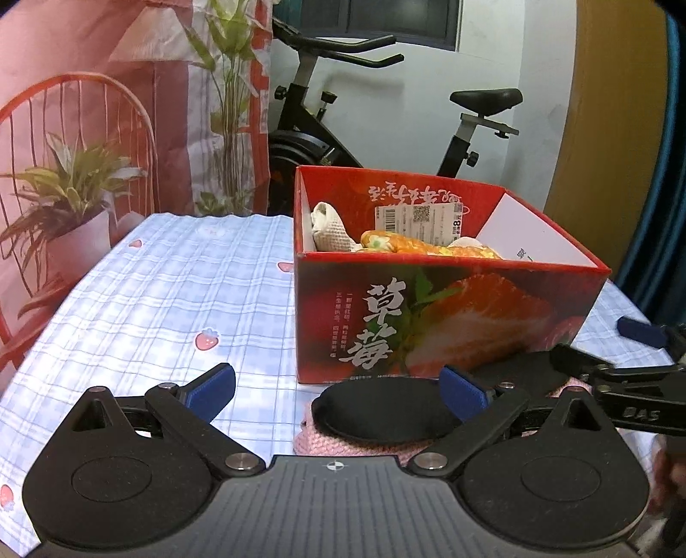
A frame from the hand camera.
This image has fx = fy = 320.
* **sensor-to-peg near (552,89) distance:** not in the image
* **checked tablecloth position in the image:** (172,291)
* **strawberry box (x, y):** (450,258)
